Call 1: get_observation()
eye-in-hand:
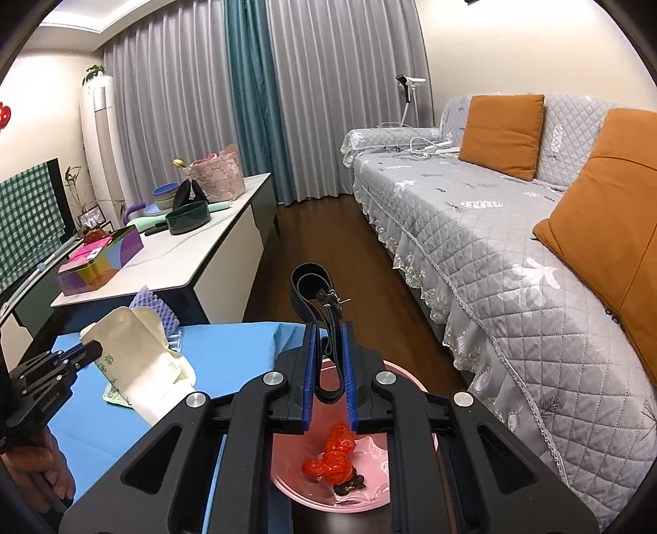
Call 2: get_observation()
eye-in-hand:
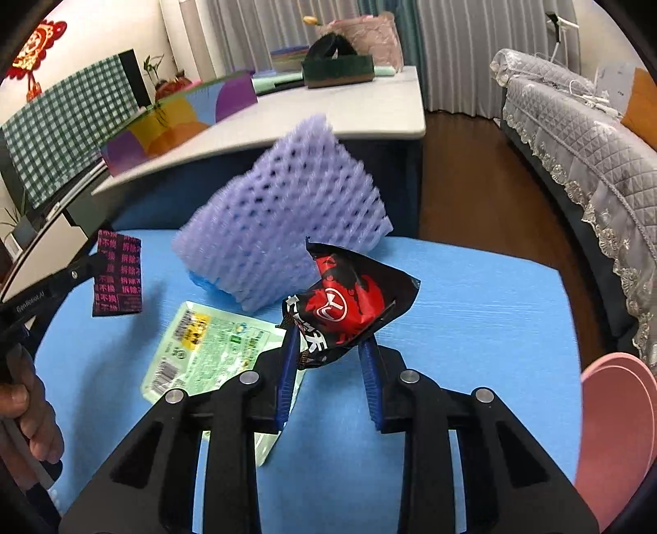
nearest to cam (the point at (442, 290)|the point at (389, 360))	The point at (389, 360)
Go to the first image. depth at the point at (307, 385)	3 inches
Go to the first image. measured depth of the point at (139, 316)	8 inches
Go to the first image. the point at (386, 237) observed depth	38 inches
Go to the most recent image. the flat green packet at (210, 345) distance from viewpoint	7 inches
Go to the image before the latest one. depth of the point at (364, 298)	38 inches
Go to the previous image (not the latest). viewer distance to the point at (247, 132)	71 inches
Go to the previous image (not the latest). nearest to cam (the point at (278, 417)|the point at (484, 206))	The point at (278, 417)
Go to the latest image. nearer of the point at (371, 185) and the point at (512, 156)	The point at (371, 185)
